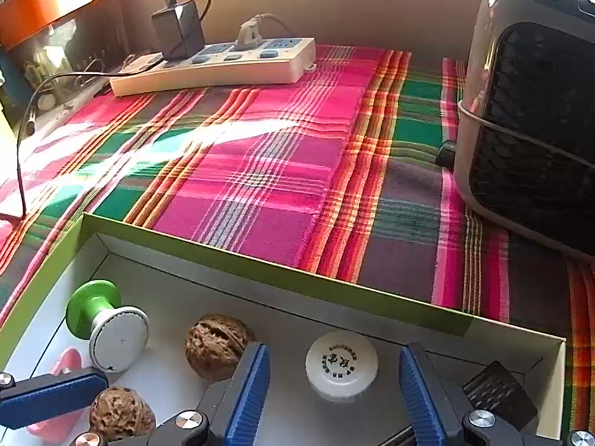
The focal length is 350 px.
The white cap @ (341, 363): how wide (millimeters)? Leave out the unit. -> 26
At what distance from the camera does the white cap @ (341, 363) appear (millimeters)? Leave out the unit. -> 124
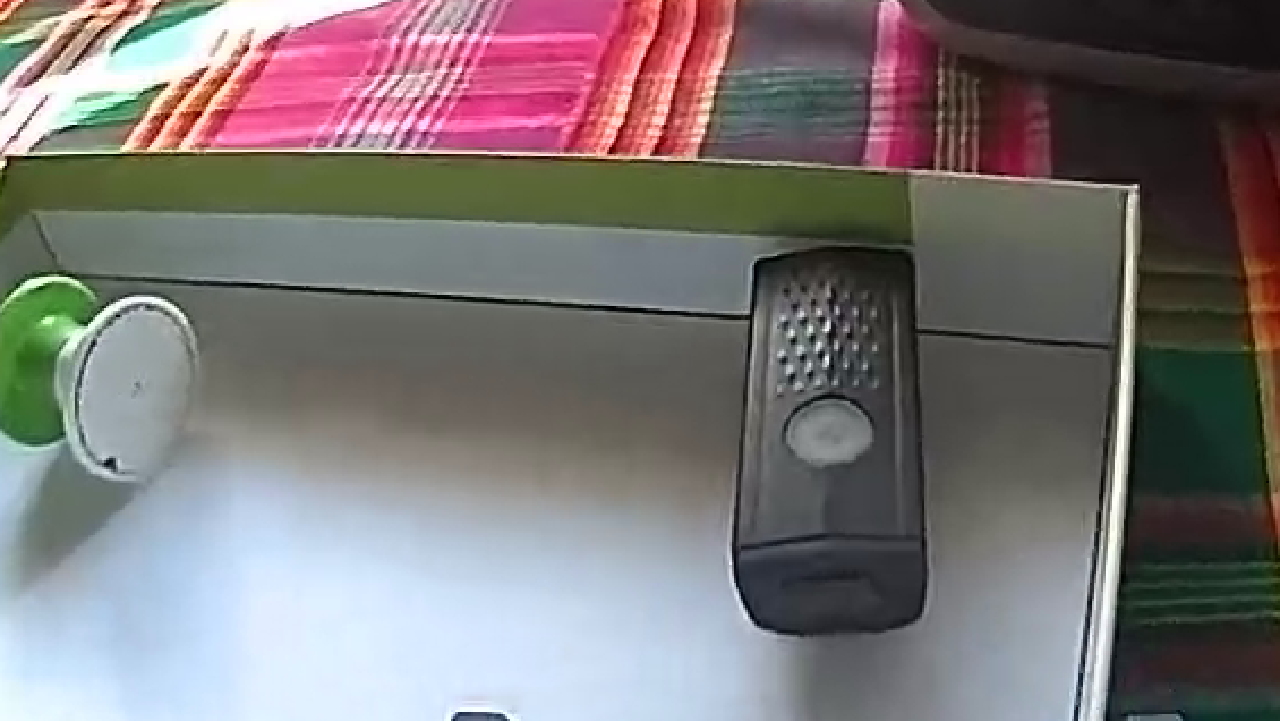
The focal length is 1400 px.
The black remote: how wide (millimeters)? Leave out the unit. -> 26
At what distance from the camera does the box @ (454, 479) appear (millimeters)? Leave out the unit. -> 235
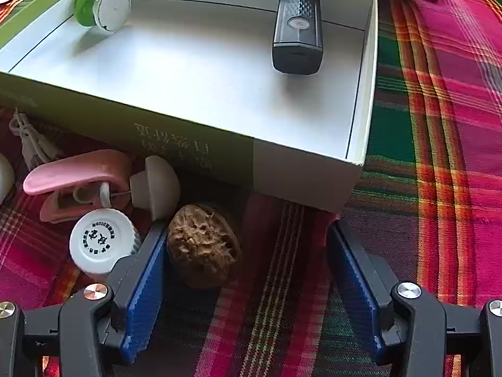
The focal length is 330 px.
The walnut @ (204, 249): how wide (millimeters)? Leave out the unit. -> 24
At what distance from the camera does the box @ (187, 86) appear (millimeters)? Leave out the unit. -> 177
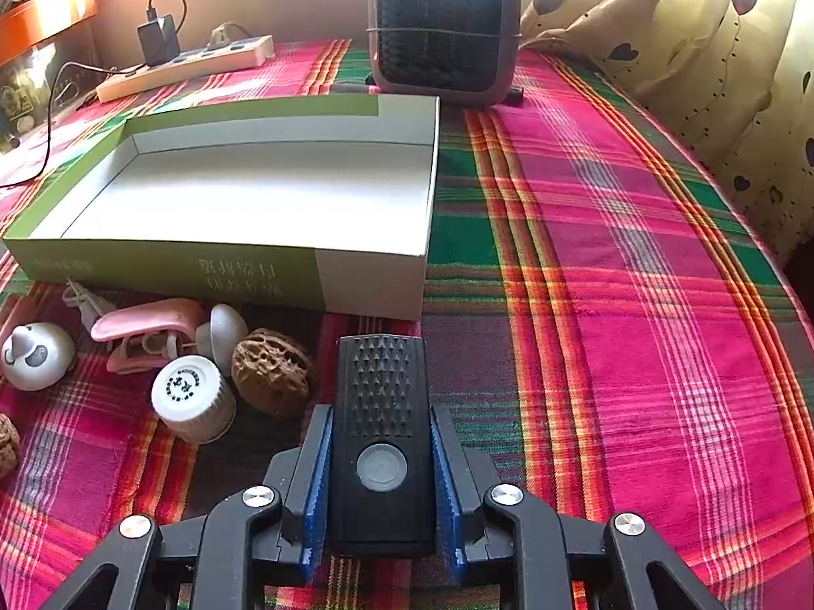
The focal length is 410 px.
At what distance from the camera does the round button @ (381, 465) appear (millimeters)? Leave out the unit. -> 100
